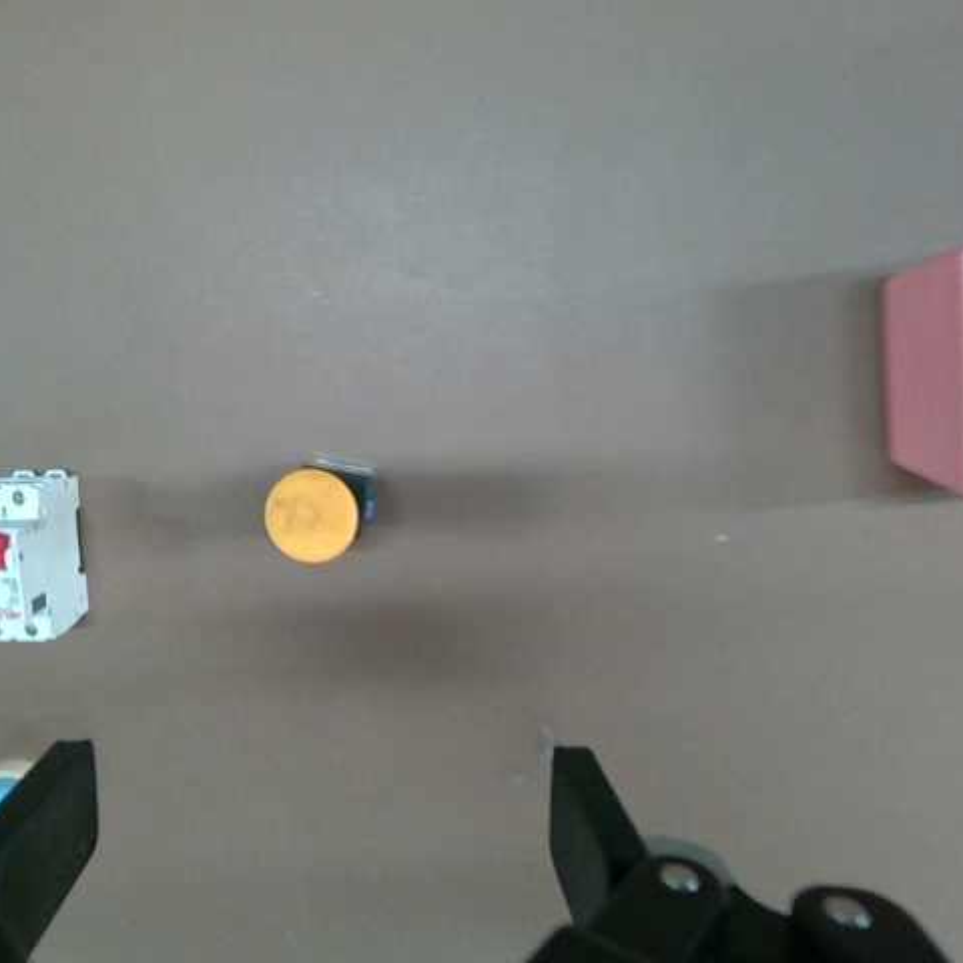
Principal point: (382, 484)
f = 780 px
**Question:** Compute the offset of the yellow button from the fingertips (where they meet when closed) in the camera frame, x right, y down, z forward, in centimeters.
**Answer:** (-1.8, -4.9, 15.4)

